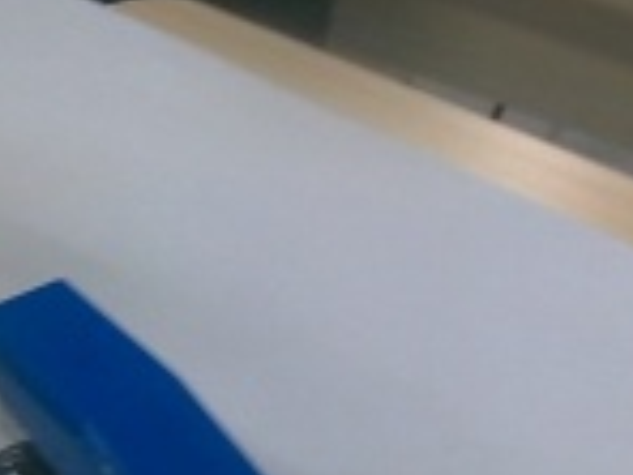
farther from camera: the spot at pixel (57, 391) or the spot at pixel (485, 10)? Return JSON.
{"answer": "spot at pixel (485, 10)"}
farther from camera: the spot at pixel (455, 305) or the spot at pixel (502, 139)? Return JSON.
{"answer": "spot at pixel (502, 139)"}
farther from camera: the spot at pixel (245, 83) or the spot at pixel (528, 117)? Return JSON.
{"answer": "spot at pixel (528, 117)"}
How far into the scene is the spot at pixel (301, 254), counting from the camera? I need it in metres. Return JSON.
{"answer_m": 0.324}
